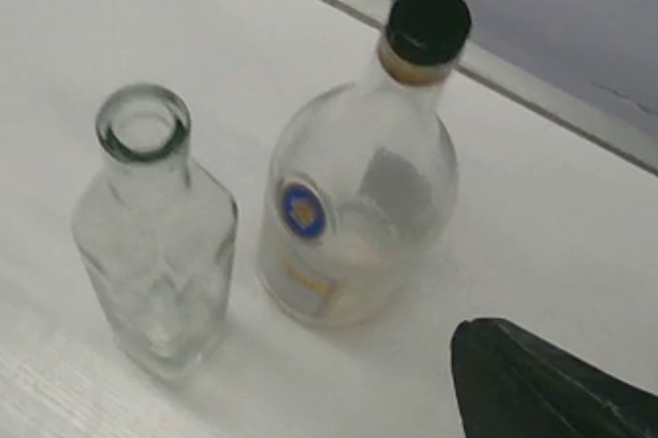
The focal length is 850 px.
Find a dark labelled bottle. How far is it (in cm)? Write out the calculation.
Pixel: (362, 179)
Endpoints: (277, 146), (457, 163)
Size in the image = √((457 − 277)² + (163 − 146)²) = 181 px
Actual size ≈ 8.0 cm
Depth = focal length × actual size ÷ size in the image = 850 × 8.0 ÷ 181 = 37.6 cm
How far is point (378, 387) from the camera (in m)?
0.493
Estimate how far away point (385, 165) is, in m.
0.348
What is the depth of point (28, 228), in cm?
52.3
